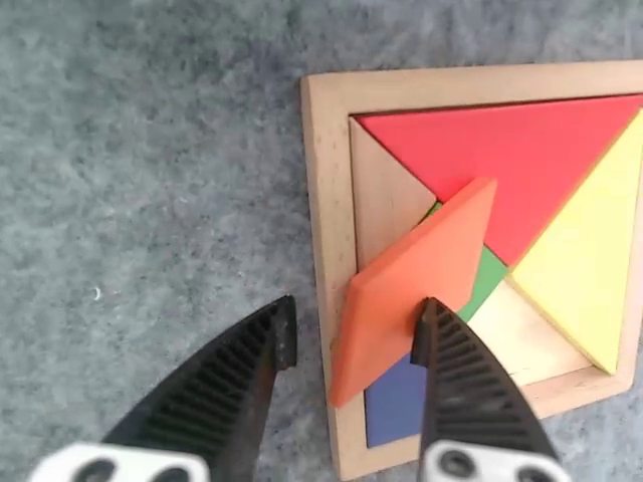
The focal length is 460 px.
<question>I need to know if the red triangle at pixel (512,151) is closer than 0.056 metres to the camera. (Y/N)</question>
<answer>N</answer>
<question>I need to know if the tray at pixel (327,200) is closer than 0.052 metres to the camera. (Y/N)</question>
<answer>N</answer>
<question>I need to know if the surface at (502,17) is closer than 0.05 metres to the camera. (Y/N)</question>
<answer>N</answer>
<question>I need to know if the surface at (499,219) is closer than 0.09 metres to the camera. (Y/N)</question>
<answer>N</answer>
<question>I need to know if the surface at (569,251) is closer than 0.061 metres to the camera. (Y/N)</question>
<answer>N</answer>
<question>I need to know if the surface at (614,62) is closer than 0.2 metres to the camera. (Y/N)</question>
<answer>Y</answer>
<question>camera to the surface at (30,381) distance pls
Tell me briefly.</question>
<answer>0.108 metres, roughly.</answer>
<question>Please report the distance between the lens and the surface at (20,270). Answer in a sentence.</question>
<answer>Its depth is about 0.101 metres.</answer>
